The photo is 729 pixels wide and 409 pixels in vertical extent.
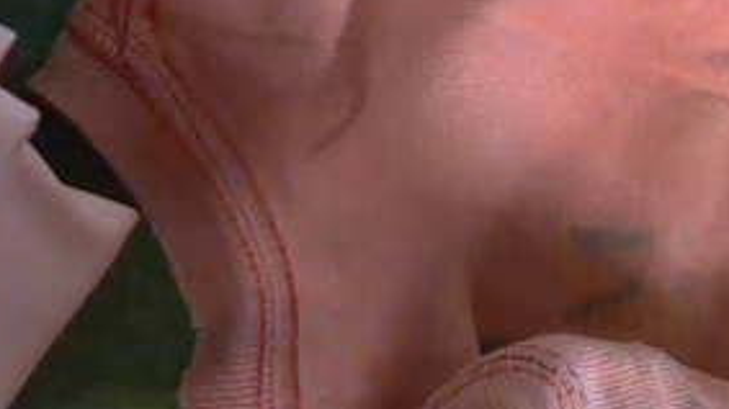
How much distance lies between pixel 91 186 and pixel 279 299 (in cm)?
4.2

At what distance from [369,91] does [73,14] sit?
0.057m

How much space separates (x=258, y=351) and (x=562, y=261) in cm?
7.4

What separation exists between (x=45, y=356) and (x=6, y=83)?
52 millimetres

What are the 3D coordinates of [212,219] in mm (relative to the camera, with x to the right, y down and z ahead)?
(-28, 3, 173)

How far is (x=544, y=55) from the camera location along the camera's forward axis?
0.622ft

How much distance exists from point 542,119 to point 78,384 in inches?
4.34

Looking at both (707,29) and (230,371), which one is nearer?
(230,371)

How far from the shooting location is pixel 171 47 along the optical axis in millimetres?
172

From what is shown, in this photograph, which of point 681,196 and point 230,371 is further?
point 681,196

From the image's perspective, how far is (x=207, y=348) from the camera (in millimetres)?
175

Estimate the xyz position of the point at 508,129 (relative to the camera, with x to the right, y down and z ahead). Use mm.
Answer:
(33, -17, 189)

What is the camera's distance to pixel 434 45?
0.596ft

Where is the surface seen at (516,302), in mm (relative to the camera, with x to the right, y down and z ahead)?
(36, 23, 195)

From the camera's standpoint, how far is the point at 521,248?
0.194 meters

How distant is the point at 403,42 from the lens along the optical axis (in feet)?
0.595

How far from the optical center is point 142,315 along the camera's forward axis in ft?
0.584

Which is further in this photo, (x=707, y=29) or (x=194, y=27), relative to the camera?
(x=707, y=29)

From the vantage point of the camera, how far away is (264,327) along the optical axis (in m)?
0.171

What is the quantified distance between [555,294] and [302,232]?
0.063 meters

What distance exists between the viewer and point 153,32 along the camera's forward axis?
0.561 ft
